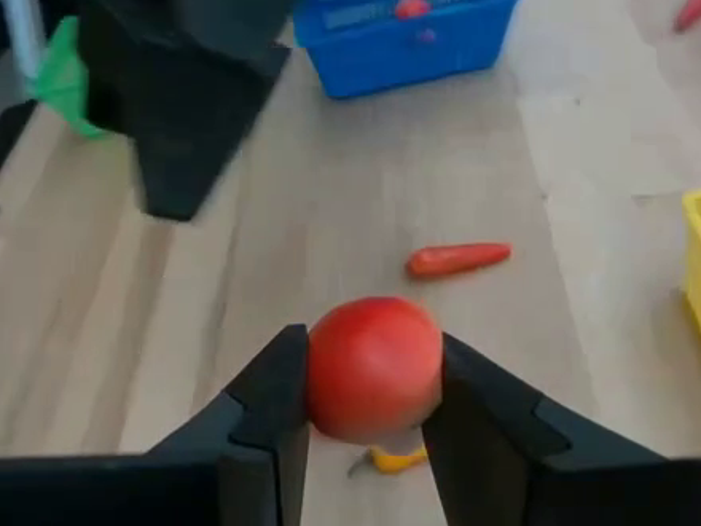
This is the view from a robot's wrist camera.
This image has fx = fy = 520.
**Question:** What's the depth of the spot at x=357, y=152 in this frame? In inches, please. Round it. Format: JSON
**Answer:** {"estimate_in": 14}

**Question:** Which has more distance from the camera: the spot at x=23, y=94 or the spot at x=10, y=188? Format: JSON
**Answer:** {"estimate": "spot at x=23, y=94"}

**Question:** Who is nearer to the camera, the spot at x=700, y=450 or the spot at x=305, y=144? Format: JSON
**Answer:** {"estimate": "spot at x=700, y=450"}

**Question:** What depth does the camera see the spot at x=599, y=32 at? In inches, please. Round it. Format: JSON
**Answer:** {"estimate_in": 15}

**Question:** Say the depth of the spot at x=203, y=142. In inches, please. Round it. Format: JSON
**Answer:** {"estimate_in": 4}

